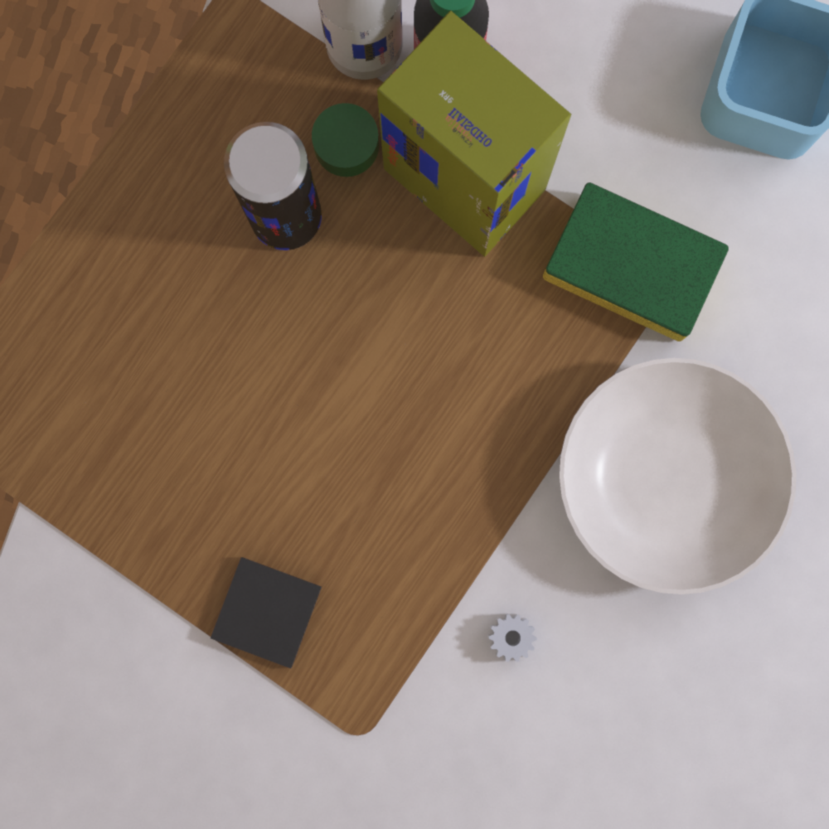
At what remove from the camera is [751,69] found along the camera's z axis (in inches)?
37.73

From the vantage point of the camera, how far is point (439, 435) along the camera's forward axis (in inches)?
36.54

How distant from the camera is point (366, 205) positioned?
94.8 centimetres

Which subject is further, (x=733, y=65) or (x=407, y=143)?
(x=733, y=65)

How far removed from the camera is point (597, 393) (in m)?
0.896

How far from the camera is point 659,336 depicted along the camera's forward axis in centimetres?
93.8

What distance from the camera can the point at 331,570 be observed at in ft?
3.009

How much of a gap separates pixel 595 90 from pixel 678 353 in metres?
0.207

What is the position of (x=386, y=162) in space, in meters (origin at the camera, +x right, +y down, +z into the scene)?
(-0.020, -0.182, 0.925)

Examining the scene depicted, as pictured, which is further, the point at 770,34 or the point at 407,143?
the point at 770,34

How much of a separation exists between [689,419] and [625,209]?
15.8cm

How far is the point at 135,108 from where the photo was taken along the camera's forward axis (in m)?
0.957

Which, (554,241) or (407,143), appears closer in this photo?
(407,143)

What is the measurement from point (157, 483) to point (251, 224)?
0.650 feet

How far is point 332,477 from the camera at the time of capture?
36.41 inches

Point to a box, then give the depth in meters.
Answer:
[468, 133], 0.785 meters

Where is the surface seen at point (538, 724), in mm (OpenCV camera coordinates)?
(88, 219, 907)

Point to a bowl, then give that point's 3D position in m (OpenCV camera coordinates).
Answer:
(677,476), at (0.189, 0.044, 0.923)

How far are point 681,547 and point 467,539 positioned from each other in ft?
0.499
